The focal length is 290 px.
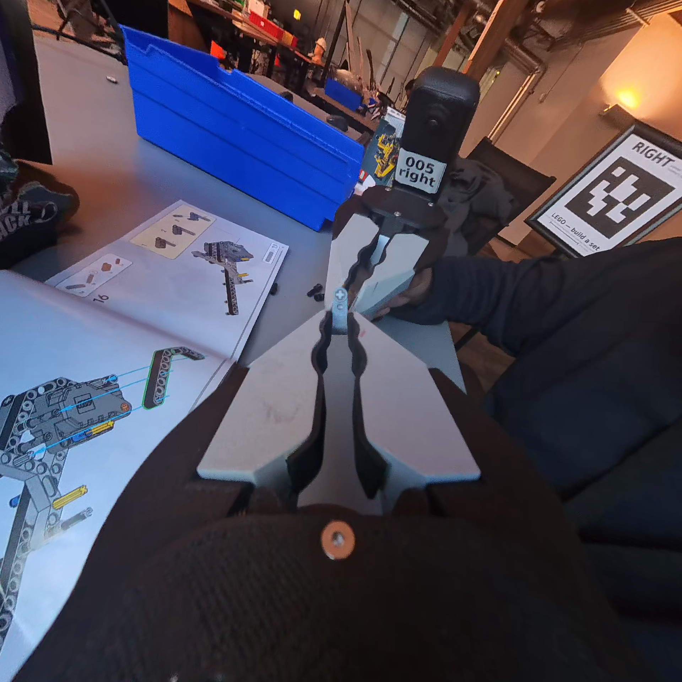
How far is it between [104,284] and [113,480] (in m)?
0.146

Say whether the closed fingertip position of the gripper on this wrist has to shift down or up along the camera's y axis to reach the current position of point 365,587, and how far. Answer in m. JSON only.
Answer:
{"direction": "down", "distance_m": 0.053}

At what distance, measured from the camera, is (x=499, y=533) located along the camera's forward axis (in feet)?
0.178

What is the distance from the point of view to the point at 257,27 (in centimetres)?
363.2

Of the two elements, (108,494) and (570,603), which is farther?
(108,494)

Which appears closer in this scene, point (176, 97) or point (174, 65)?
point (174, 65)

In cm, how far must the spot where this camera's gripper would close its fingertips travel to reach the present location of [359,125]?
272.0

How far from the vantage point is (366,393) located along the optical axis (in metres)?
0.086

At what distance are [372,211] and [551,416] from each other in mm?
246

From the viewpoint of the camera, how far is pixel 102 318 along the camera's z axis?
0.160m

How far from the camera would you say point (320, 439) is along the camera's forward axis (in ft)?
0.244

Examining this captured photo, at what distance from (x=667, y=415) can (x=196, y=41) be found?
12.892ft

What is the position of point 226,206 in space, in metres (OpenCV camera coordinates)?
(-0.143, -0.169, 0.358)

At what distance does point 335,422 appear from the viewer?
213mm

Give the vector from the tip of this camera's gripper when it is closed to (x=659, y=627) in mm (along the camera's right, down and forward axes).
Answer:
(183, 179, 12)

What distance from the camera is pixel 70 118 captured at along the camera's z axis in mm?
336

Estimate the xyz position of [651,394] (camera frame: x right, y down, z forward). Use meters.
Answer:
(0.238, 0.041, 0.219)

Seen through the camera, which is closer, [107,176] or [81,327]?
[81,327]

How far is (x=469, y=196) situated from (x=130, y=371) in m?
1.170

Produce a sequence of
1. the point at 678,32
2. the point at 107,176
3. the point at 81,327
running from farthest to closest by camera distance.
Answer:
the point at 678,32 > the point at 107,176 > the point at 81,327

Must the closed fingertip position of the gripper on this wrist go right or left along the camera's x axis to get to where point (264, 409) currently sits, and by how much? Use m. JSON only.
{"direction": "left", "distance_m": 0.021}

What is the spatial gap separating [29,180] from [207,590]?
0.240m

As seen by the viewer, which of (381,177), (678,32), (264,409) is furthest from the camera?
(678,32)

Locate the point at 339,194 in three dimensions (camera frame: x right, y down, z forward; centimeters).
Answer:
(-0.2, -19.3, 37.6)

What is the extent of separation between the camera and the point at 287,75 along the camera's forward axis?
4522 millimetres

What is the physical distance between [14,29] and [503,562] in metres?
0.380

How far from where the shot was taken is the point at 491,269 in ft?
1.232
